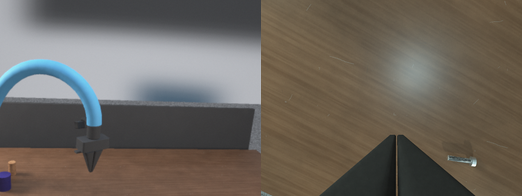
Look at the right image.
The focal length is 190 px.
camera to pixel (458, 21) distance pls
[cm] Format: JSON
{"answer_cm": 19.7}
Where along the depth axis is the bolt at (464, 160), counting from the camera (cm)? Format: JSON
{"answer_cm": 22.7}
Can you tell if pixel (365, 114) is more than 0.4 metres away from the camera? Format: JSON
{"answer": false}
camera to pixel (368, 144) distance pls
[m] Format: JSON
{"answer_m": 0.237}
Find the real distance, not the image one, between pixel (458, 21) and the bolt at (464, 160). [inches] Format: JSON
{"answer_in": 6.3}
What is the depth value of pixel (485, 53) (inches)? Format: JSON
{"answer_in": 8.0}
